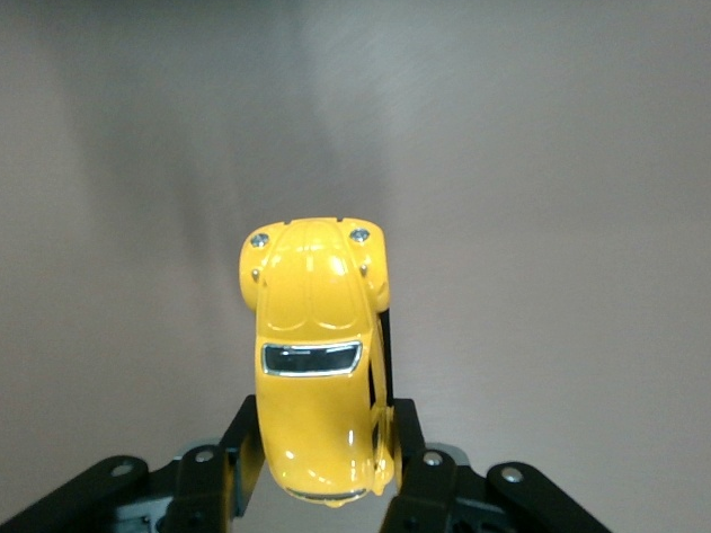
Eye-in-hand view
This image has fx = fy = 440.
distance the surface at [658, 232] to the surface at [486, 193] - 92 mm
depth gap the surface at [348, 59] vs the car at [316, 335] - 73 mm
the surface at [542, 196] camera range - 215 mm
